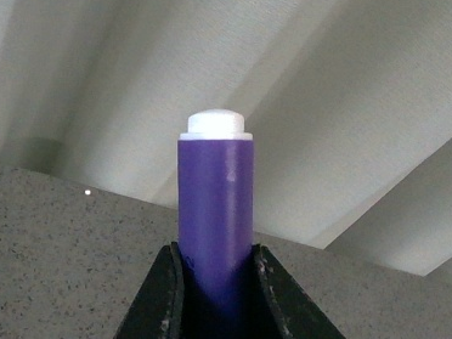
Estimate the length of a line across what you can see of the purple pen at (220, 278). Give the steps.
Physical size ≈ 1.1 cm
Opposite edges: (186, 278), (247, 279)
Size in the image = √((247 - 186)² + (279 - 278)²) = 61 px
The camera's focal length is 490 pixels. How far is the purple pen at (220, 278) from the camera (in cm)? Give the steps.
Depth = focal length × physical size / size in the image = 490 × 1.1 / 61 = 8.8 cm
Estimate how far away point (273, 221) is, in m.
0.429
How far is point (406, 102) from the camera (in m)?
0.332
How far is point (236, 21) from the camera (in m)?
0.268
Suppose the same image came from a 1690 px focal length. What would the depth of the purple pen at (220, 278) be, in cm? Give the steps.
Depth = focal length × physical size / size in the image = 1690 × 1.1 / 61 = 30.5 cm
